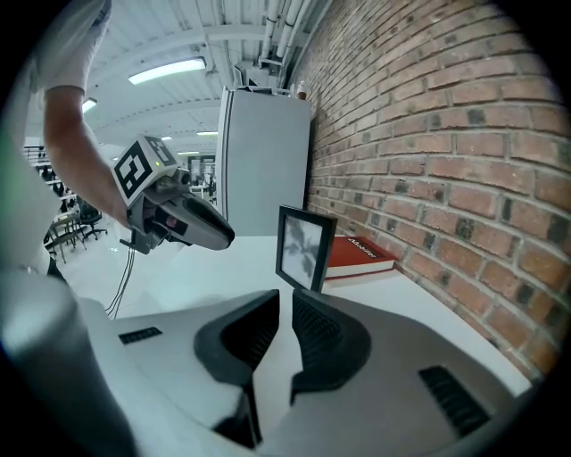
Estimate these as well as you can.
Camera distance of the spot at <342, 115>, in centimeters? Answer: 52.4 cm
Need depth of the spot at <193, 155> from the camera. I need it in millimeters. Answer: 3970 mm
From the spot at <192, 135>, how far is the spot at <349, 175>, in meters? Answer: 5.330 m
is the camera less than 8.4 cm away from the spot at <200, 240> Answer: nope
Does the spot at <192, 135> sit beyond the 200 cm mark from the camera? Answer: yep
